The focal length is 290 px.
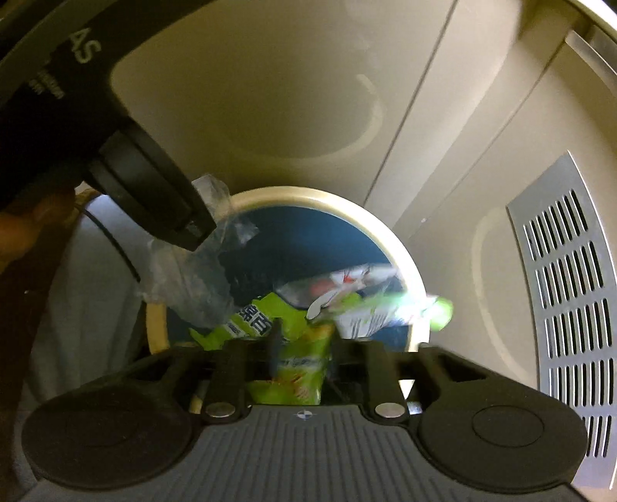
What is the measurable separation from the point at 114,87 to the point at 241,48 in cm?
10.8

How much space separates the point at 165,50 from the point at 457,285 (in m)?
0.359

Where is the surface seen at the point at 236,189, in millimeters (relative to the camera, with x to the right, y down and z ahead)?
(-77, -76, 312)

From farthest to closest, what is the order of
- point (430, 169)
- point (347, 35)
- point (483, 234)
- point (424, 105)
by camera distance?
point (430, 169) > point (483, 234) > point (424, 105) > point (347, 35)

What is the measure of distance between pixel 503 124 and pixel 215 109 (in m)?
0.258

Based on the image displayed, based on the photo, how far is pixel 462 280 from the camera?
290 millimetres

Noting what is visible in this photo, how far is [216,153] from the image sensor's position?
255 mm

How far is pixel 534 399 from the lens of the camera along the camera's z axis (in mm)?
47

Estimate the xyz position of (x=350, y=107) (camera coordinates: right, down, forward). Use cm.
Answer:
(3.8, -12.5, 21.6)

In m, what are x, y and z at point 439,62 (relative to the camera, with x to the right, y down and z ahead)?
(0.103, -0.150, 0.167)

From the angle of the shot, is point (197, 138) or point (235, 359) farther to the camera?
point (197, 138)

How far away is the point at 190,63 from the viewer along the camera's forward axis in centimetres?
16.1

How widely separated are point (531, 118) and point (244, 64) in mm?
233

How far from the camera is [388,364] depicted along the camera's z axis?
79 millimetres

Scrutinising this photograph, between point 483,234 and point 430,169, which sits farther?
point 430,169

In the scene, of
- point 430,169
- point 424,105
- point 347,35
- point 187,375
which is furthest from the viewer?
point 430,169

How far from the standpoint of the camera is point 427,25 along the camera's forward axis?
0.452 feet

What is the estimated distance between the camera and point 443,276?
32.8 cm

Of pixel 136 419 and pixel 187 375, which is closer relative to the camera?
pixel 136 419

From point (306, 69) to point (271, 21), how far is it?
0.048 metres

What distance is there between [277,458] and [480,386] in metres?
0.053

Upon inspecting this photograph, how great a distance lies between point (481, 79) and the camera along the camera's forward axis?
0.175 meters

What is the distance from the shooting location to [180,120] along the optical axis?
0.691ft
